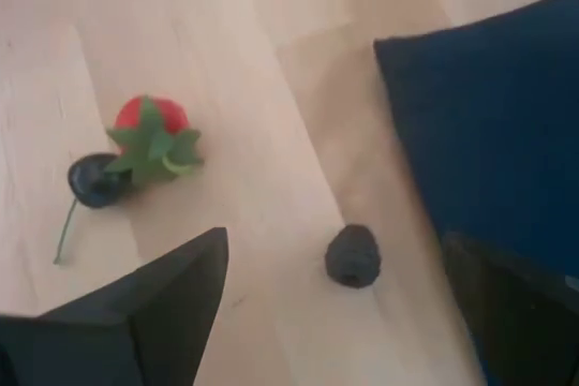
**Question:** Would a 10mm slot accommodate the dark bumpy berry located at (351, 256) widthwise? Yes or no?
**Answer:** no

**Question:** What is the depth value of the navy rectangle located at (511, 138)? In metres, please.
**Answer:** 0.150m

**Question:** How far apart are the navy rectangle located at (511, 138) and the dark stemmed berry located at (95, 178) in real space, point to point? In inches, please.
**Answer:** 6.9in

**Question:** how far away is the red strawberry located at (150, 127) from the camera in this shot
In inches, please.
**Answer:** 5.4in

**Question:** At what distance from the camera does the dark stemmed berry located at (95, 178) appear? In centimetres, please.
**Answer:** 14.0cm

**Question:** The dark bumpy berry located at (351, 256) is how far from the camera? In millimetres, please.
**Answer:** 134mm

